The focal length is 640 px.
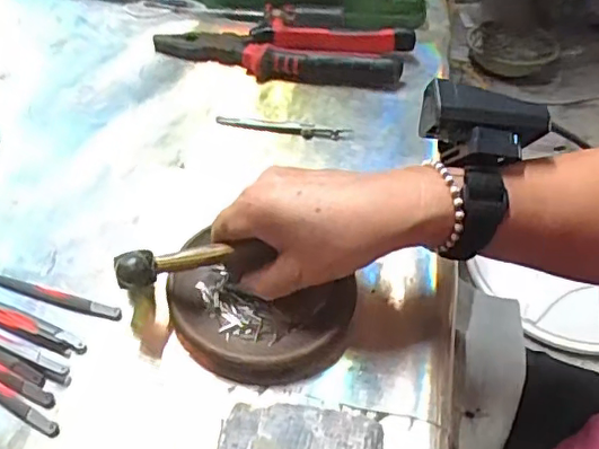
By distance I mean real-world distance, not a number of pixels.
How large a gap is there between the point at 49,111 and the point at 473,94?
346 mm

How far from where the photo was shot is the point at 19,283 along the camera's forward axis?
0.41 metres

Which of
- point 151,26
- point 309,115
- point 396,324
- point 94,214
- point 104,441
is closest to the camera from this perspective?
point 104,441

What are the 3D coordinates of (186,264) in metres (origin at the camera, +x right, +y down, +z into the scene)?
(-0.065, 0.023, 0.370)

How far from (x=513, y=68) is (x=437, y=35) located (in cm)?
89.4

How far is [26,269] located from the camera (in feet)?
1.36

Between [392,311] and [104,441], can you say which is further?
[392,311]

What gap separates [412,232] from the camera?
1.121 ft

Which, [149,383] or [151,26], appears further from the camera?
[151,26]

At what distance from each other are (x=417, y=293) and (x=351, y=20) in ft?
1.07

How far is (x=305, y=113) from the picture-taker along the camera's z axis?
1.724ft

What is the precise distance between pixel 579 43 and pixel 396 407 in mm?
1435

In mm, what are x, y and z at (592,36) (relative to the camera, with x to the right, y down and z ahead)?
(735, -471, 1570)

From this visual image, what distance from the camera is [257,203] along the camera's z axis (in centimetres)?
34.8

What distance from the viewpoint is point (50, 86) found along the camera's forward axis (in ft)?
1.78

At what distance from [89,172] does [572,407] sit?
1.343ft

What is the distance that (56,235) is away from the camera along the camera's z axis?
0.44 metres

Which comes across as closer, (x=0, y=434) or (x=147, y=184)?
(x=0, y=434)

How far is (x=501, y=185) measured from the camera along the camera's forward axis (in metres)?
0.35

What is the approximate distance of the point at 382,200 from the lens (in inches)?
13.31

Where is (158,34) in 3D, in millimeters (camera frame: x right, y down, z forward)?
(-129, -174, 583)

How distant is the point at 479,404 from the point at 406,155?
0.623ft

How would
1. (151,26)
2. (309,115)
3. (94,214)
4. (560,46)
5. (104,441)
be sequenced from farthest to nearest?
(560,46), (151,26), (309,115), (94,214), (104,441)
